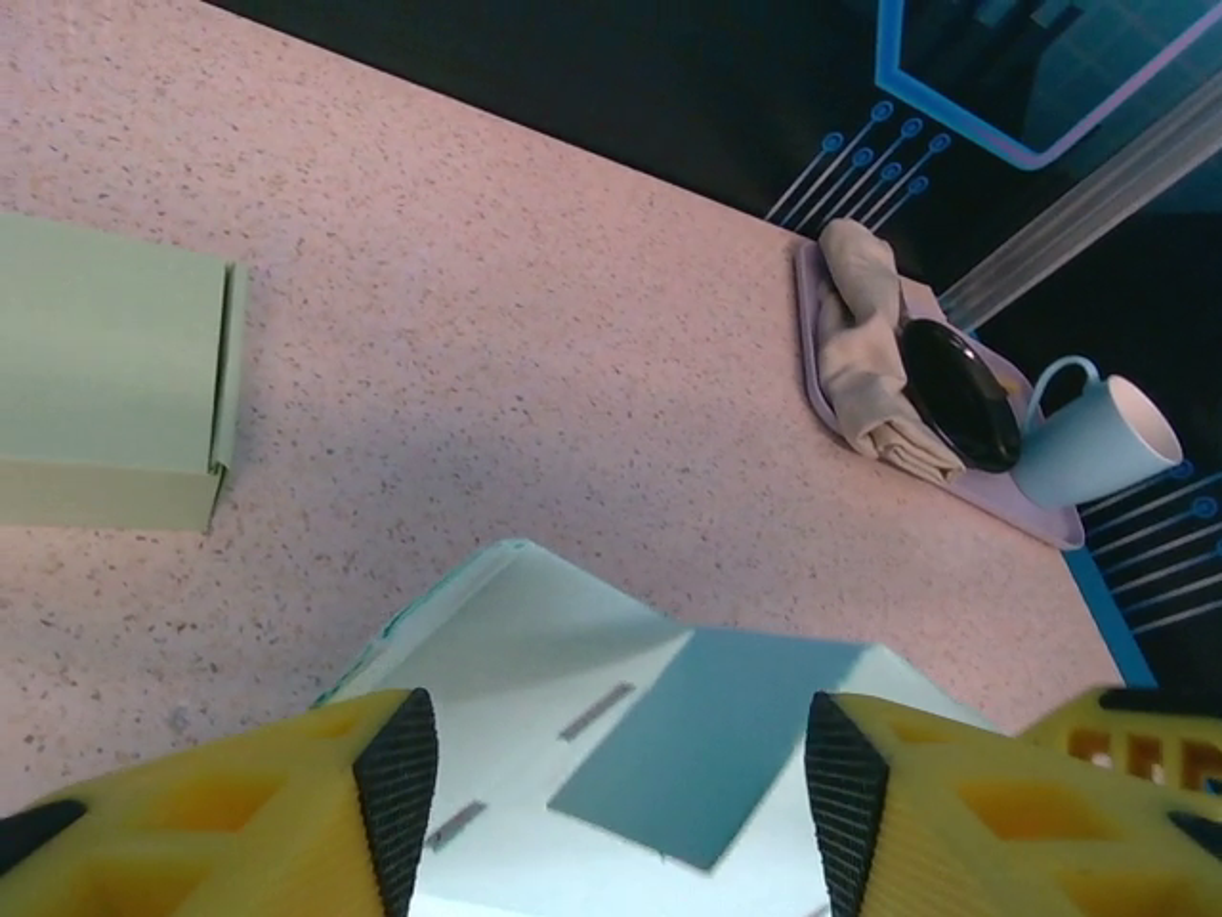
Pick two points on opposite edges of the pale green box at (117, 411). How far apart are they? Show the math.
Real size ≈ 11.1 cm
Edge pixels: (114, 525), (124, 239)
Size in pixels = sqrt((124 - 114)^2 + (525 - 239)^2) = 286 px
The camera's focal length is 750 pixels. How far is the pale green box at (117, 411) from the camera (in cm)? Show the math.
Depth = focal length * real size / size in pixels = 750 * 11.1 / 286 = 29.1 cm
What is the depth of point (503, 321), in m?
0.43
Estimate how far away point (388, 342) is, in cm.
38.1
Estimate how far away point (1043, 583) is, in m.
0.59
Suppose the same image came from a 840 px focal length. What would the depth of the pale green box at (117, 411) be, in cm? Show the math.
Depth = focal length * real size / size in pixels = 840 * 11.1 / 286 = 32.6 cm
